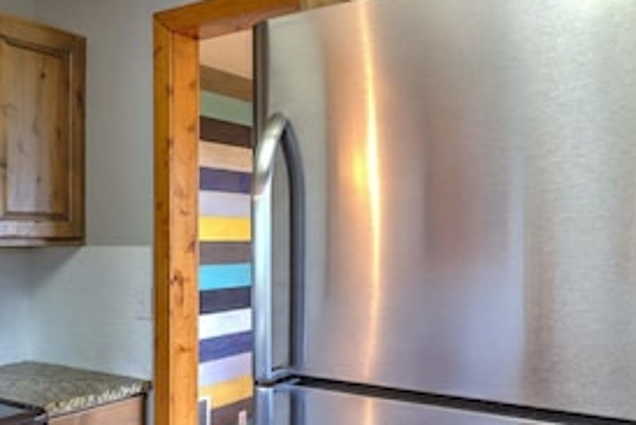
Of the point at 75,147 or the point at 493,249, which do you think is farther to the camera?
the point at 75,147

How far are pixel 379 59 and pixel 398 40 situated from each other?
36 millimetres

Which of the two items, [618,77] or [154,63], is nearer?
[618,77]

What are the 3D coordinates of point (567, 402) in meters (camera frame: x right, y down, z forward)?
(0.32, 0.25, 1.03)

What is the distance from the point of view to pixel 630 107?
3.38ft

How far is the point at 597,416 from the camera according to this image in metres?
1.02

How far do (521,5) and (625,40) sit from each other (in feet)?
0.47

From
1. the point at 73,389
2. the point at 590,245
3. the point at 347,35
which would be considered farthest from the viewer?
the point at 73,389

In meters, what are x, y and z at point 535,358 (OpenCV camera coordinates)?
(0.28, 0.20, 1.05)

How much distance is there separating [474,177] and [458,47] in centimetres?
19

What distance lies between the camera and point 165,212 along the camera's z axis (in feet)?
8.36

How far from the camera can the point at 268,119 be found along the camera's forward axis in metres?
1.30

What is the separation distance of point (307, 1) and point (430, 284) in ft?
2.24

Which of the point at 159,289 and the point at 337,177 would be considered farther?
the point at 159,289

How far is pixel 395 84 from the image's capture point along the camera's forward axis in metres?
1.19

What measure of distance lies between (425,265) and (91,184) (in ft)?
6.24

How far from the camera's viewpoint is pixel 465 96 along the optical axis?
1.13 meters

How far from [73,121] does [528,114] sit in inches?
78.5

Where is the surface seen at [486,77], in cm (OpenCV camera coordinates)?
(22, -18, 112)

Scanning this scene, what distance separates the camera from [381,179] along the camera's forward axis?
3.87 ft

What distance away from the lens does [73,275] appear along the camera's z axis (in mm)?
2749

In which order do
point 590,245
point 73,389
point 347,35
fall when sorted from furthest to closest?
point 73,389 → point 347,35 → point 590,245

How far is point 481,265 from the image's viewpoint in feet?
3.58
